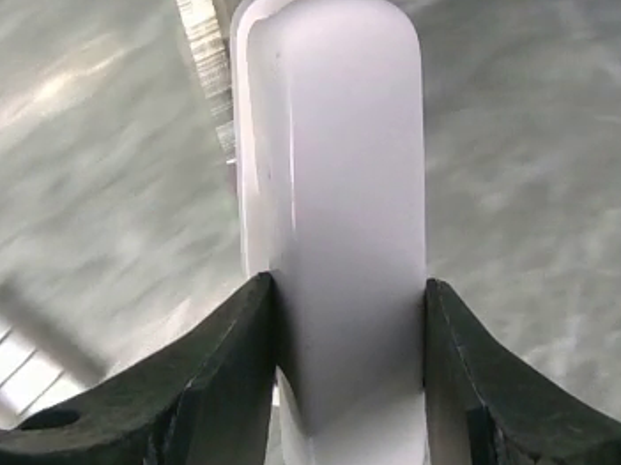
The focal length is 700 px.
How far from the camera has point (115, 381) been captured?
94 millimetres

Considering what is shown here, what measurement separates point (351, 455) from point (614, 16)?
0.604 feet

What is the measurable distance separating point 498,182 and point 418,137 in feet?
0.453

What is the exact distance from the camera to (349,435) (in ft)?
0.455

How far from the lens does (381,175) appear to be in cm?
12.6

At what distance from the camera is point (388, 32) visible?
0.120 meters

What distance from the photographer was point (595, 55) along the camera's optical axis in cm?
24.0

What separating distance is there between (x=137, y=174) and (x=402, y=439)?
0.488 ft

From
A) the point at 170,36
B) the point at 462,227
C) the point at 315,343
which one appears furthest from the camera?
the point at 462,227

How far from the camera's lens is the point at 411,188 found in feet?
0.420

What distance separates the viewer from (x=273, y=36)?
0.121 metres

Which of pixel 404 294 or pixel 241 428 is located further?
pixel 404 294

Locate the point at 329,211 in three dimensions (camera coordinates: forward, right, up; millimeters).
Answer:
(126, 4, 4)

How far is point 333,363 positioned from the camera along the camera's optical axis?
13.4 centimetres

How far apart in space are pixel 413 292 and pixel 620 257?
6.56 inches

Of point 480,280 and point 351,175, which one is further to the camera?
point 480,280

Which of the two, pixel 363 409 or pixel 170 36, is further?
pixel 170 36

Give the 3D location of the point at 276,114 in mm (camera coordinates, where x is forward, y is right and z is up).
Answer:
(122, -6, 21)

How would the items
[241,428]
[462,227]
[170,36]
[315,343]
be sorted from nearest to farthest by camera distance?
[241,428] → [315,343] → [170,36] → [462,227]

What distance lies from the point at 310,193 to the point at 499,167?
148 millimetres

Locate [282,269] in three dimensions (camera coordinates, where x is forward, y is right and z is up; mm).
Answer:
(132, -5, -7)

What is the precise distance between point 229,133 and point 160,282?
0.203ft

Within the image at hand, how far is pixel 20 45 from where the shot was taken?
0.237 metres
